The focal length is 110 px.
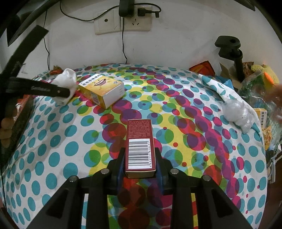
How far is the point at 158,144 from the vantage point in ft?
0.453

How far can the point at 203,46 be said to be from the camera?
22.6cm

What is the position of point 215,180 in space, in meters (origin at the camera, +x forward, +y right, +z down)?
(0.099, 0.099, 0.076)

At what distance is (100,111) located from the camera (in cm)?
17.9

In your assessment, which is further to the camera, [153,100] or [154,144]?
[153,100]

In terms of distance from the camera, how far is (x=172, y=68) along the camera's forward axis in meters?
0.302

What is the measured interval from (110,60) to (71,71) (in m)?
0.168

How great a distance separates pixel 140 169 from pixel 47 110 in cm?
24.7

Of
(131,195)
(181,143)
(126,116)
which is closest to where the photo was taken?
(131,195)

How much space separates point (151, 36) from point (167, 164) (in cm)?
32.1

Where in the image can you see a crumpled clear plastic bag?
[237,113]

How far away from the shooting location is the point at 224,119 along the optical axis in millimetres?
165

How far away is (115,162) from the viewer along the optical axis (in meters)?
0.086

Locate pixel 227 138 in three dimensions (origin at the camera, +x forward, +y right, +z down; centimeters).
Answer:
(13.7, 15.0, 2.9)

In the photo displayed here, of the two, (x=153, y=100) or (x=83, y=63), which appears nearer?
(x=153, y=100)

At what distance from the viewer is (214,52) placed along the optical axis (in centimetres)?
22.8

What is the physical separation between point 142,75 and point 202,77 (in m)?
0.156

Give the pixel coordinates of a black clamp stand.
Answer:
(231, 51)

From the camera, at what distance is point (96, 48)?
279 millimetres
